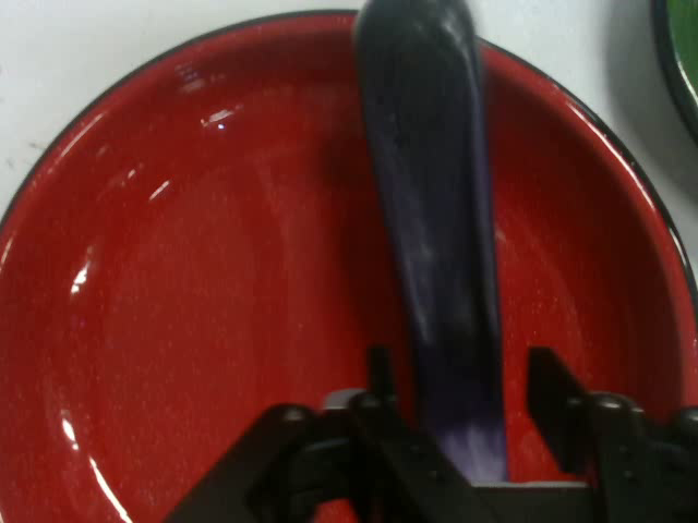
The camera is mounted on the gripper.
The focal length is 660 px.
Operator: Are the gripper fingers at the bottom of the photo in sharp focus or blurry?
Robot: Blurry
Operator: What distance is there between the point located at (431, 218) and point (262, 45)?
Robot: approximately 9.5 centimetres
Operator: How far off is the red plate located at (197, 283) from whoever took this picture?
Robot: approximately 25.9 centimetres
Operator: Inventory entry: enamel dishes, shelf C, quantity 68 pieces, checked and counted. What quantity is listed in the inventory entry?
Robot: 68 pieces
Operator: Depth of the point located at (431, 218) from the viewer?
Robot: approximately 20.3 centimetres
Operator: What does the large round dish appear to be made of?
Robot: It looks like enamel-coated metal or glazed ceramic.
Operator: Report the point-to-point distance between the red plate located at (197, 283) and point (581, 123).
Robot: approximately 15.1 centimetres
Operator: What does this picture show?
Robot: A long dark purple object sits between black gripper fingers over a shiny red dish with a dark rim, with the edge of a green item at the upper right.
